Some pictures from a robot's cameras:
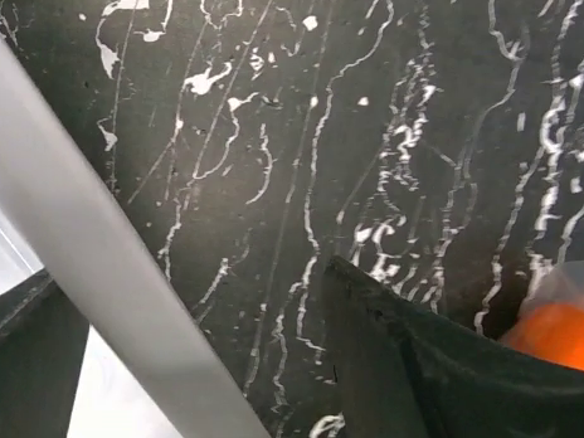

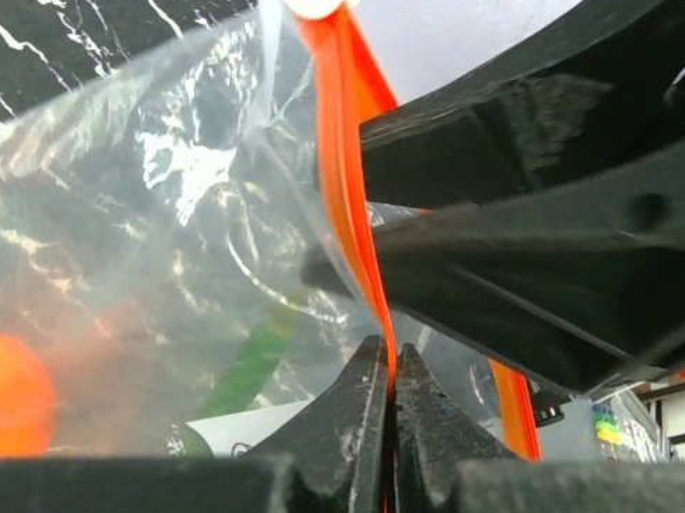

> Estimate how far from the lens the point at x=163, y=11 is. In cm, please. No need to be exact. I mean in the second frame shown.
Approx. 54 cm.
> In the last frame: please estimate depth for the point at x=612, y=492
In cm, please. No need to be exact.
Approx. 3 cm.
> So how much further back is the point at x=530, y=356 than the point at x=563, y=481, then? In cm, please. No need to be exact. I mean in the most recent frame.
Approx. 12 cm.
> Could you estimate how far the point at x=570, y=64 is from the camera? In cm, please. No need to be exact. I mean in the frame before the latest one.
Approx. 31 cm.
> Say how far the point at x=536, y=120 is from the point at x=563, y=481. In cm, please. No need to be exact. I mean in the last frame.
Approx. 13 cm.
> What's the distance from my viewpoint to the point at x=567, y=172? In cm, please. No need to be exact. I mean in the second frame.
Approx. 16 cm.
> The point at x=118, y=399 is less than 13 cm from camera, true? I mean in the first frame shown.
Nope.
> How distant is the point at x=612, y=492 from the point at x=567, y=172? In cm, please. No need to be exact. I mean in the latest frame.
Approx. 14 cm.
